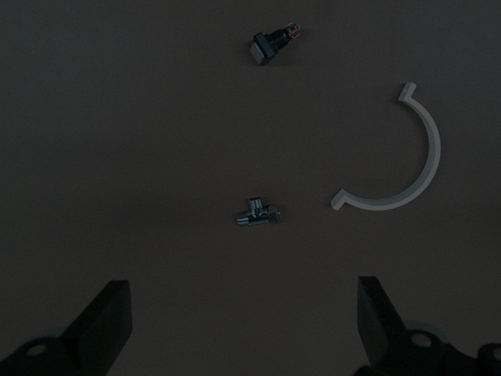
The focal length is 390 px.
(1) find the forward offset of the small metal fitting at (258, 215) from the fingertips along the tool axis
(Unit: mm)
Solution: 357
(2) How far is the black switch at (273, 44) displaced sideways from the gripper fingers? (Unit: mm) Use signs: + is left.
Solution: -13
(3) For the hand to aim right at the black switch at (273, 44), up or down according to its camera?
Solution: up
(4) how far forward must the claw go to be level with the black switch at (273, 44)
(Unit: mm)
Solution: 325
